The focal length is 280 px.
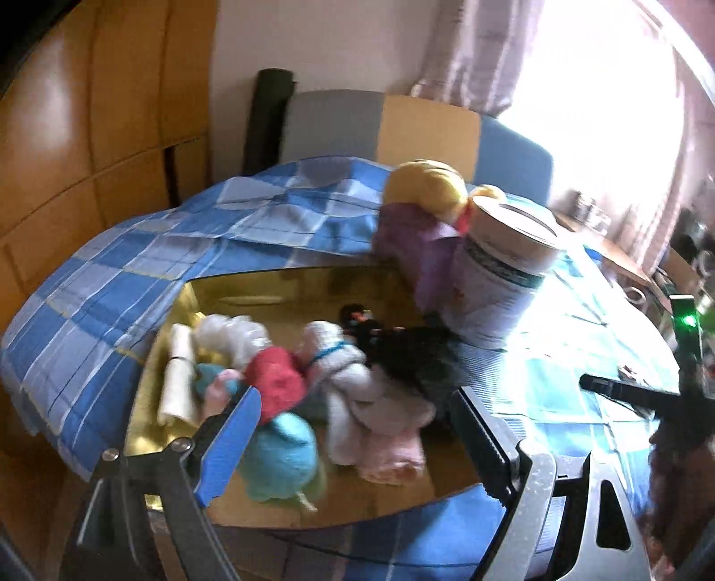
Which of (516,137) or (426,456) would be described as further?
(516,137)

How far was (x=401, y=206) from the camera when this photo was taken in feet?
1.11

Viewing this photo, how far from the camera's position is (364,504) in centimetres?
18.4

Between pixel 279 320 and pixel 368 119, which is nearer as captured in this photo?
pixel 279 320

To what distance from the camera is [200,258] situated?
425 millimetres

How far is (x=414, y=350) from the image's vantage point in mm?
221

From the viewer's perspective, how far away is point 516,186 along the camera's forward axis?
87.3cm

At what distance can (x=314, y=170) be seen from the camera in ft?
2.44

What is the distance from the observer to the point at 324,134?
87.6cm

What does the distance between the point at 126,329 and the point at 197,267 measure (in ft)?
0.54

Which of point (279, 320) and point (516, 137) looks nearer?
point (279, 320)

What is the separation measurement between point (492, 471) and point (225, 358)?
289mm

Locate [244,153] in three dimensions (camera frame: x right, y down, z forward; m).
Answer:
(-0.490, -0.705, 1.005)

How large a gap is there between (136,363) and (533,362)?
52.6cm

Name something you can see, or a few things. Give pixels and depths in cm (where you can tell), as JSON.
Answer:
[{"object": "white-and-pink folded cloth", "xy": [375, 424], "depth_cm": 19.3}, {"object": "purple dress", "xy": [413, 237], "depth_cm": 29.5}, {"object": "cream rolled cloth", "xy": [177, 380], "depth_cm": 21.0}, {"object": "blue-and-white checked cloth", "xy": [111, 277]}, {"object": "shallow gold-lined cardboard tray", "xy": [233, 293], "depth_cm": 33.9}]

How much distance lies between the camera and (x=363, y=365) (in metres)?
0.22

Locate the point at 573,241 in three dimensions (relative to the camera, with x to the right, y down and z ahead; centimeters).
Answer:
(75.9, -24.7, 70.3)

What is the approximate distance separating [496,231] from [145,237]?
2.247 ft
